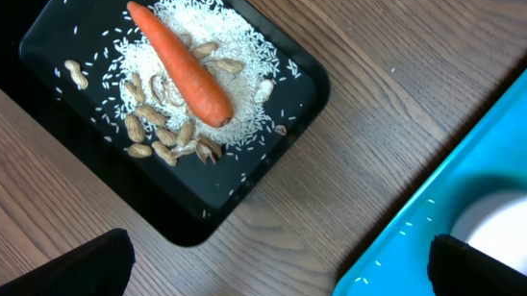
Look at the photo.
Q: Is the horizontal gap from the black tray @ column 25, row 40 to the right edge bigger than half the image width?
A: Yes.
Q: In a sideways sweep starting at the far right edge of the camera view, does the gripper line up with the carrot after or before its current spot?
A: After.
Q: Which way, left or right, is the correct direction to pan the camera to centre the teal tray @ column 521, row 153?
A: Right.
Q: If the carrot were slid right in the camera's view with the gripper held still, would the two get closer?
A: Yes.
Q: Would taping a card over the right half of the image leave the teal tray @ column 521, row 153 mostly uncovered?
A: No.
